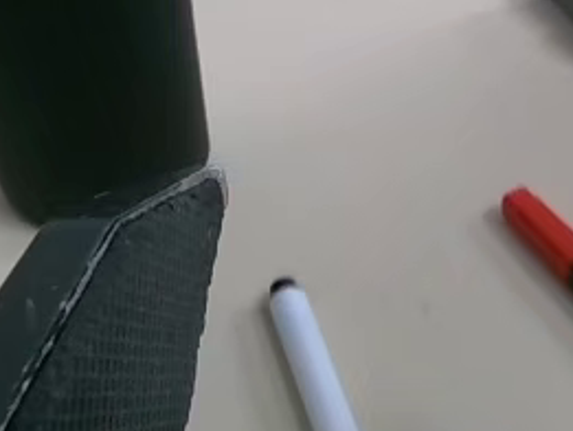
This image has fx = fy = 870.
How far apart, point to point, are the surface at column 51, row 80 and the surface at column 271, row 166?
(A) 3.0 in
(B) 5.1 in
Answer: (A)
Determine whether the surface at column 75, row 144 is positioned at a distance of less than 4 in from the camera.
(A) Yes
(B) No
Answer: (B)
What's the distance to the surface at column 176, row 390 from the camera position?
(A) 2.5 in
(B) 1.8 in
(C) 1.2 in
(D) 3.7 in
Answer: (D)
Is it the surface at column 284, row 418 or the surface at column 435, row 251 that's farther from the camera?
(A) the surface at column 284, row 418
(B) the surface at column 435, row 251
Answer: (B)
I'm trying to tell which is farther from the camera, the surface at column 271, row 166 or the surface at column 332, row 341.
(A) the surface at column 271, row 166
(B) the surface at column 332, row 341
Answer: (A)
